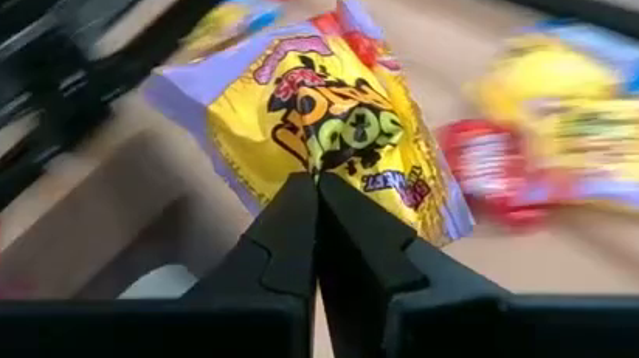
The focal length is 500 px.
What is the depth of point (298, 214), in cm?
8.2
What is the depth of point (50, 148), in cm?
60.7
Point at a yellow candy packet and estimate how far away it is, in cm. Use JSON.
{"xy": [295, 104], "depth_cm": 12.0}
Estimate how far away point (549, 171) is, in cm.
30.5
